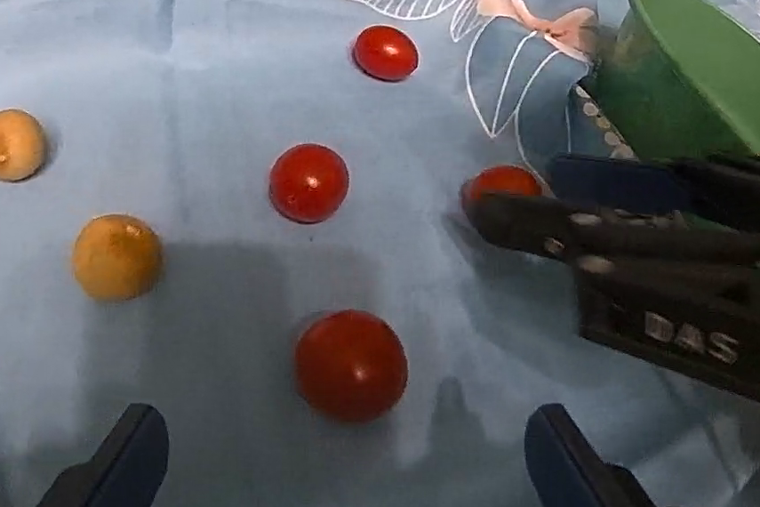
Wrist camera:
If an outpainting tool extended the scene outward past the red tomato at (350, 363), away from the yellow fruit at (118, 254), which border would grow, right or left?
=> right
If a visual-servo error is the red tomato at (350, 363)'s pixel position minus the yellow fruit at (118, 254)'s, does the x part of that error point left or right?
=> right
